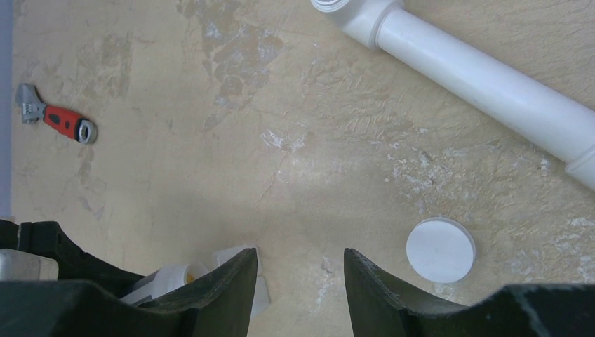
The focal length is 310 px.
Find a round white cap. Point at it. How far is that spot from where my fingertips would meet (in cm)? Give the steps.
Where the fingertips would meet: pixel (298, 247), depth ≈ 14.6 cm
Round white cap: pixel (440, 245), depth ≈ 18.6 cm
Forward = object depth - fingertip depth = 18.6 - 14.6 = 4.0 cm
Right of the fingertips ≈ 8.7 cm
Down from the fingertips ≈ 0.9 cm
Total distance = √(forward² + right² + down²) = √(4.0² + 8.7² + 0.9²) = 9.6 cm
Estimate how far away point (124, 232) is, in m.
0.38
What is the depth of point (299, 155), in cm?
25.0
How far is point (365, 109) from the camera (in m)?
0.22
